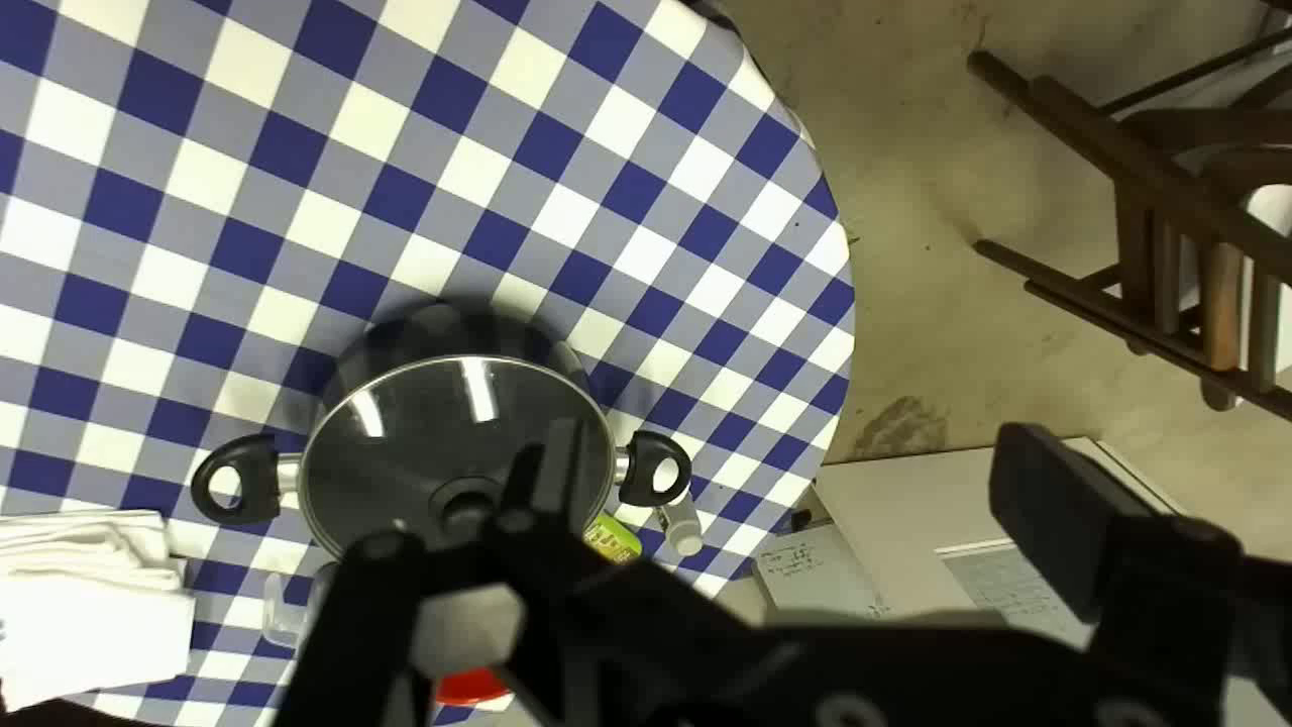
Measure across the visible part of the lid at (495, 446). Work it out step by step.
True span ≈ 23.0 cm
Edge pixels: (302, 470), (608, 432)
Span in pixels = √((608 − 302)² + (470 − 432)²) = 308 px
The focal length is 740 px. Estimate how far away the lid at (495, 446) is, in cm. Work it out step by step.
Depth = focal length × true span / span in pixels = 740 × 23.0 / 308 = 55.3 cm
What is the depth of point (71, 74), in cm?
47.0
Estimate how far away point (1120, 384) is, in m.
2.078
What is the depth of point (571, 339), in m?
0.667
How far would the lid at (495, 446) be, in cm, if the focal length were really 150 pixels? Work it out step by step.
Depth = focal length × true span / span in pixels = 150 × 23.0 / 308 = 11.2 cm
